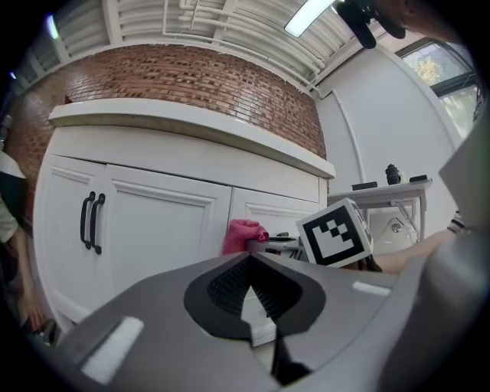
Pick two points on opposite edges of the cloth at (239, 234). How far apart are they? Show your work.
Real span ≈ 8.0 cm
Edges: (225, 237), (265, 230)
Apparent span = √((265 − 225)² + (237 − 230)²) = 41 px
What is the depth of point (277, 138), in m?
0.273
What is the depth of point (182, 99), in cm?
69.6
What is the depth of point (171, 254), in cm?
19.2
